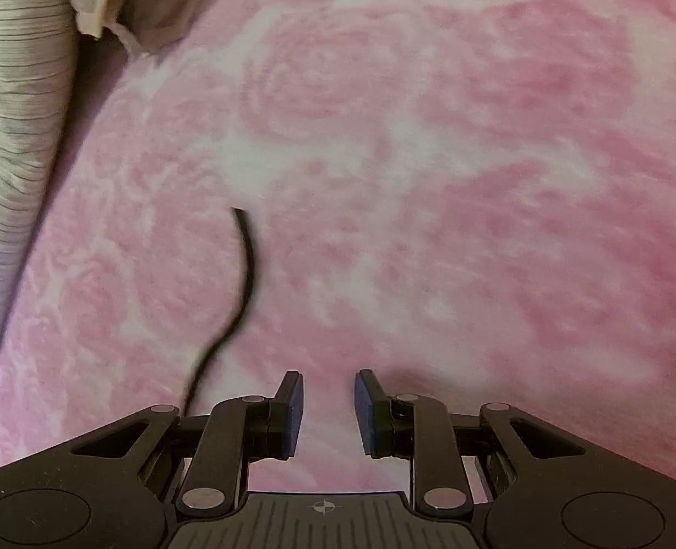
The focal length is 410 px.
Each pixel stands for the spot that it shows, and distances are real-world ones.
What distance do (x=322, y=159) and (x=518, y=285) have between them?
0.121 m

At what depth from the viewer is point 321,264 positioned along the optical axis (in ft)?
0.672

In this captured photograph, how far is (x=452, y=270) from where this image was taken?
0.550 feet

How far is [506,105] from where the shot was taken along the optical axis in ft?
0.543

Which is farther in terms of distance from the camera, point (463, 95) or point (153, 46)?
point (153, 46)

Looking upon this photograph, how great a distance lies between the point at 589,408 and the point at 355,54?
0.706 feet

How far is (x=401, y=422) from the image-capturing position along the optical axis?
0.099 meters

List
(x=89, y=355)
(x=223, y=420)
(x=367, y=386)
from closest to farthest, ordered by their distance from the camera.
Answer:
1. (x=223, y=420)
2. (x=367, y=386)
3. (x=89, y=355)

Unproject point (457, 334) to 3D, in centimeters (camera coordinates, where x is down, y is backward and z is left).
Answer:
(2.4, -16.2, -4.8)

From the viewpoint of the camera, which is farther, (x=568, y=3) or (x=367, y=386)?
(x=568, y=3)

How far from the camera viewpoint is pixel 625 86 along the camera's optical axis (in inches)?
5.28

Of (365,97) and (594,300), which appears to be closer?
(594,300)

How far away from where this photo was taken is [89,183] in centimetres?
37.7

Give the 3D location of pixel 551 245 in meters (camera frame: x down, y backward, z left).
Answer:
(-0.012, -0.147, -0.083)

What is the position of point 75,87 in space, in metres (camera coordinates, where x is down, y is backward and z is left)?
(-0.287, -0.490, 0.392)

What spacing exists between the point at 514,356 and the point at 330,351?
8.5 centimetres

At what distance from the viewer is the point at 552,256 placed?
0.477 ft

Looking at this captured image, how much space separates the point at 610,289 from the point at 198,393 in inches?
8.82

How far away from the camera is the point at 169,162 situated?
0.978 feet

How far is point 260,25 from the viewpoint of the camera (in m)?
0.274

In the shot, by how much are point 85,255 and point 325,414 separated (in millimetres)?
305

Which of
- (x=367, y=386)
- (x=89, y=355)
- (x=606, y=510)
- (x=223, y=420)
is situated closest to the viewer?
(x=606, y=510)

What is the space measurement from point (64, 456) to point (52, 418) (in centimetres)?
41.3
